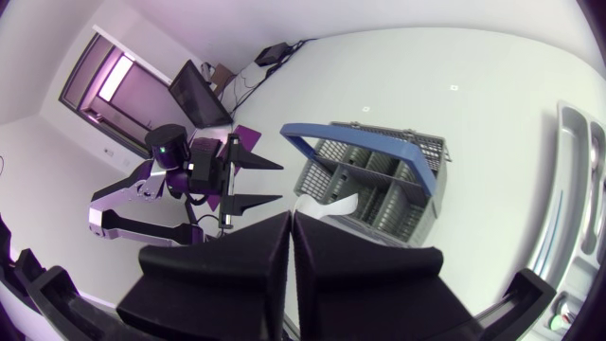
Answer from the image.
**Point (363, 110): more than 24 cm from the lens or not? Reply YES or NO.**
YES

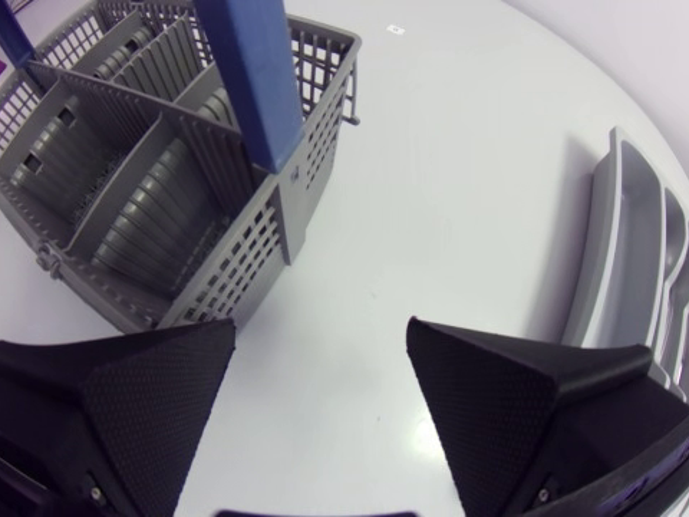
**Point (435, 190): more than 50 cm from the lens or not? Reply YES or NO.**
NO

